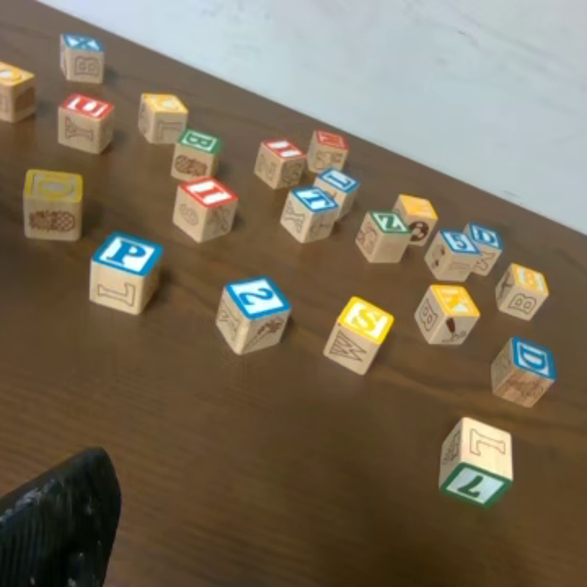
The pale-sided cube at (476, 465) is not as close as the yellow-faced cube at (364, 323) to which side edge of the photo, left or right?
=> left
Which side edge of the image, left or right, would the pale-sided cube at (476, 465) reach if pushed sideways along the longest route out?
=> left
